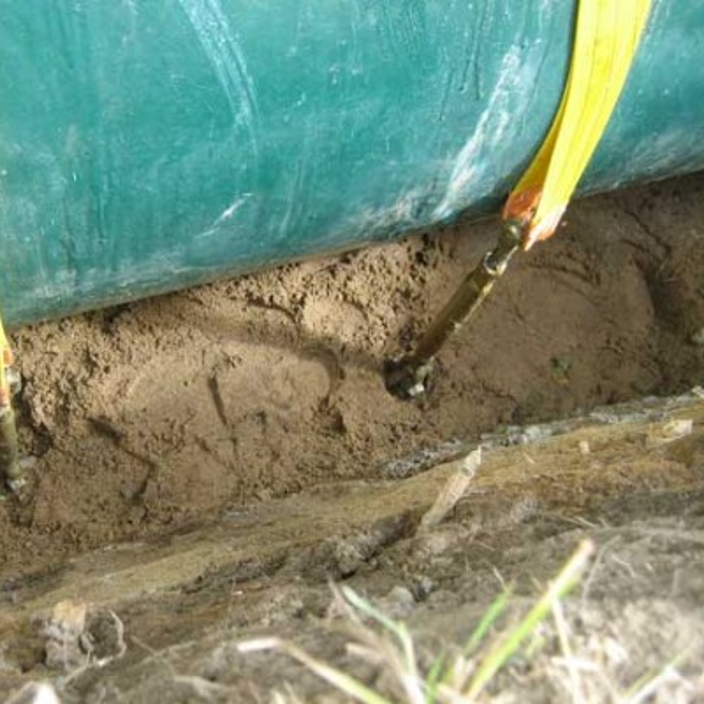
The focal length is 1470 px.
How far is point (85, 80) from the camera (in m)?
1.465
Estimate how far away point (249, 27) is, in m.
1.491
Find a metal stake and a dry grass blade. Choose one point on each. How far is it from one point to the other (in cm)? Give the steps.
Metal stake: pixel (451, 317), depth ~ 192.7 cm
Dry grass blade: pixel (530, 620), depth ~ 109.5 cm
Gap in the image plane ~ 25.0 cm
Depth gap = 192.7 - 109.5 = 83.2 cm
Straight-line distance = sqrt(gap in the image plane**2 + depth gap**2) = sqrt(25.0**2 + 83.2**2) = 86.9 cm
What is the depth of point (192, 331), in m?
2.029
